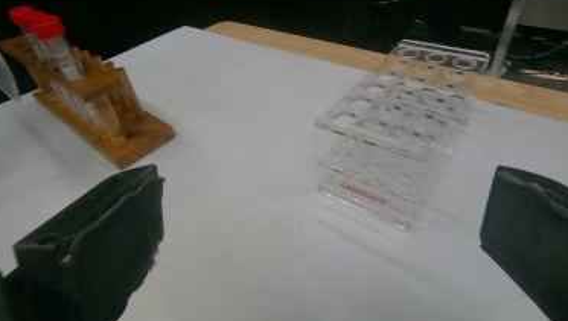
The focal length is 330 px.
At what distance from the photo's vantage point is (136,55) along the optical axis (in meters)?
0.549

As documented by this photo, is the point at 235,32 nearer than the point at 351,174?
No

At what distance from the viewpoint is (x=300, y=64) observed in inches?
18.20

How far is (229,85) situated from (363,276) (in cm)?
30.7

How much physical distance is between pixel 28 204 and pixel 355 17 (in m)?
1.506

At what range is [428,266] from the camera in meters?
0.220

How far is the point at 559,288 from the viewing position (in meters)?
0.067

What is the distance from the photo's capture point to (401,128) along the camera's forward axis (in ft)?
0.734

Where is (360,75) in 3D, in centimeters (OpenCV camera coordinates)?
(9.8, -10.9, 42.3)

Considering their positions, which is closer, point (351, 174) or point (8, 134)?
point (351, 174)

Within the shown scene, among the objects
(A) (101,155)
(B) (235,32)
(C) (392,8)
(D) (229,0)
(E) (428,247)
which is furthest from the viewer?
(C) (392,8)

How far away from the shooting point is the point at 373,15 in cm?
159.8

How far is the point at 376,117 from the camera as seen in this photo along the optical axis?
0.232 metres

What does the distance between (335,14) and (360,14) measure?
110mm

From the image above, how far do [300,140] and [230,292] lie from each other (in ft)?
0.543

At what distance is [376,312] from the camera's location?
201 mm

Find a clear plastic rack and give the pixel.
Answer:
(398, 130)

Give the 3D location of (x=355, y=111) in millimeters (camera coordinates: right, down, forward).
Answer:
(52, -35, 239)
